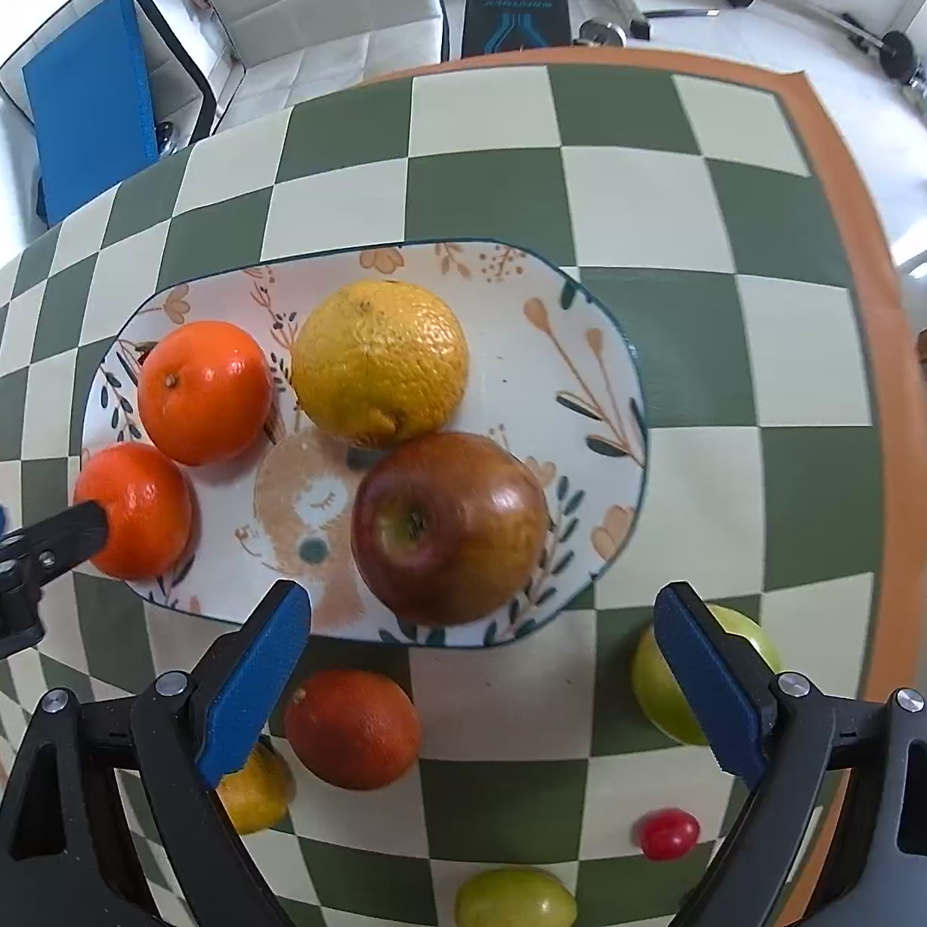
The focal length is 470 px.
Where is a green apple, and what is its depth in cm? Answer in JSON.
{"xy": [657, 693], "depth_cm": 14.4}
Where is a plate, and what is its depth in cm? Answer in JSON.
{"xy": [552, 386], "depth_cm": 17.8}
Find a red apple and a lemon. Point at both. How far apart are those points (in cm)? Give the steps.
Red apple: at (447, 516), depth ~ 12.7 cm
Lemon: at (380, 352), depth ~ 13.0 cm
Gap in the image plane ~ 5.0 cm
Depth gap = 13.0 - 12.7 = 0.3 cm
Total distance = sqrt(gap in the image plane**2 + depth gap**2) = sqrt(5.0**2 + 0.3**2) = 5.0 cm
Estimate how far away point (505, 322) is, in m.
0.180
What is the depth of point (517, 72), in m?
0.202
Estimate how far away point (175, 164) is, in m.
0.221
